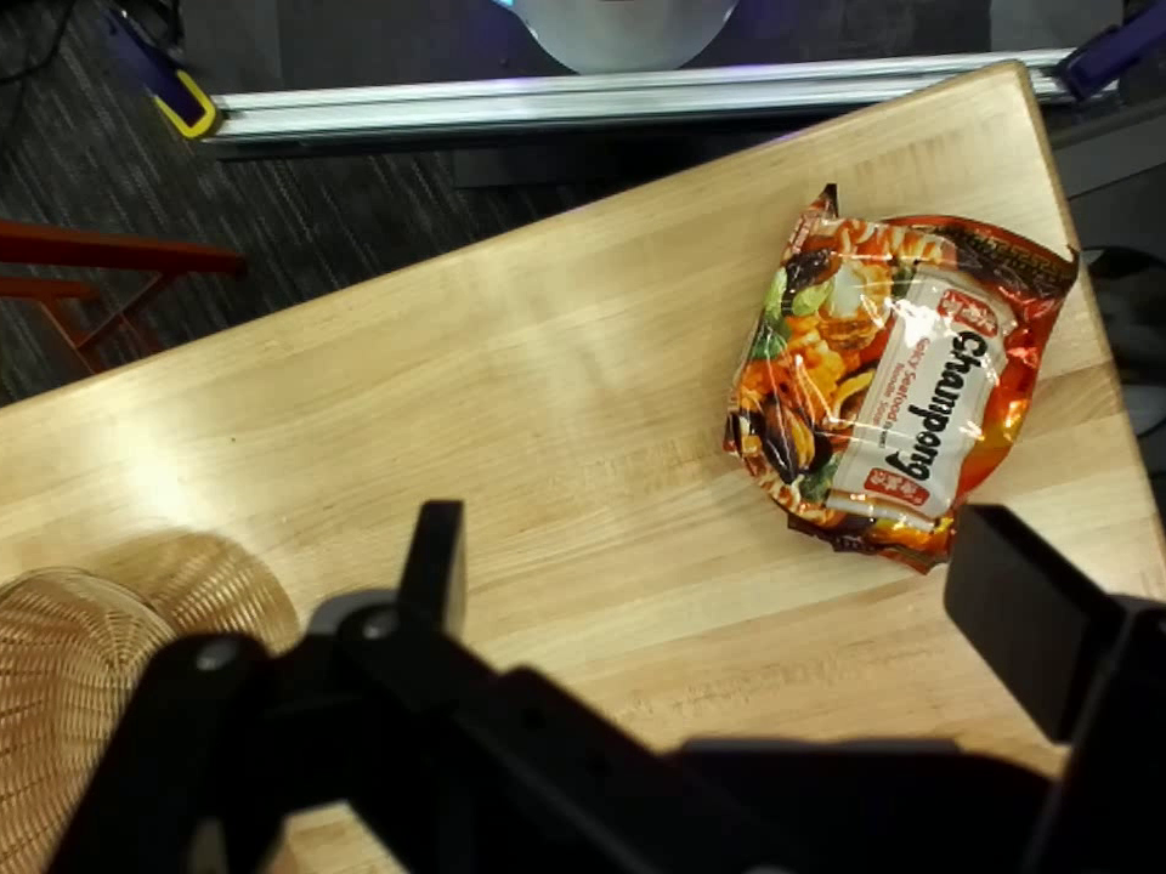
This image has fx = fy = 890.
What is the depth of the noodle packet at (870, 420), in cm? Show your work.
Physical size: about 16.2 cm
Edges: (827, 540), (946, 216)
Apparent size = sqrt((946 - 827)^2 + (540 - 216)^2) = 345 px
Depth = focal length * physical size / apparent size = 890 * 16.2 / 345 = 41.8 cm
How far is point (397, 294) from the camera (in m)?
0.482
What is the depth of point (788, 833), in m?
0.077
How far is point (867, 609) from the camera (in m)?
0.464
